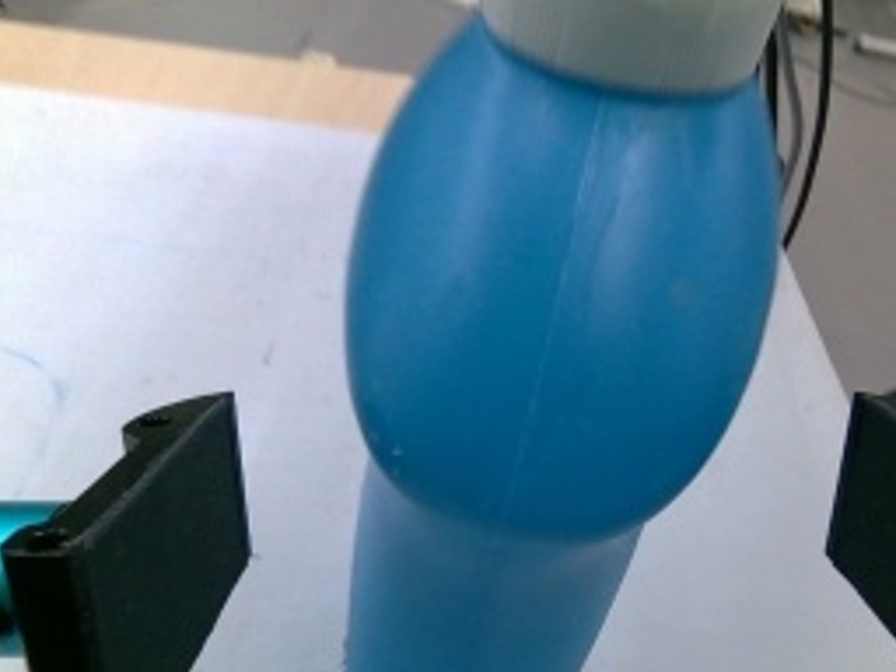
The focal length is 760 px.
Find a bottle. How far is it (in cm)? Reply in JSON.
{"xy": [561, 260], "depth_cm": 8.0}
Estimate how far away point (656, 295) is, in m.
0.081
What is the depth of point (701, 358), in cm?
8.4
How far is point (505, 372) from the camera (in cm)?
8.3
